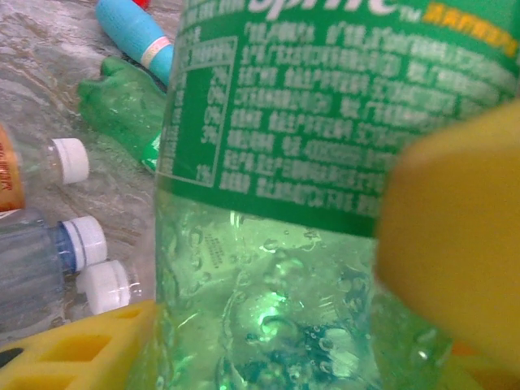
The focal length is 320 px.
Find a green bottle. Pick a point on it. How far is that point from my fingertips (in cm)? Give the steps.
Where the fingertips would meet: pixel (268, 315), depth ≈ 9.3 cm
Green bottle: pixel (123, 103), depth ≈ 23.8 cm
Forward = object depth - fingertip depth = 23.8 - 9.3 = 14.5 cm
Right of the fingertips ≈ -10.7 cm
Down from the fingertips ≈ -10.4 cm
Straight-line distance = √(forward² + right² + down²) = √(14.5² + (-10.7)² + (-10.4)²) = 20.8 cm
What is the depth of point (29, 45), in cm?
27.3
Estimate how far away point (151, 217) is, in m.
0.263
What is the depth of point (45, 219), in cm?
17.7
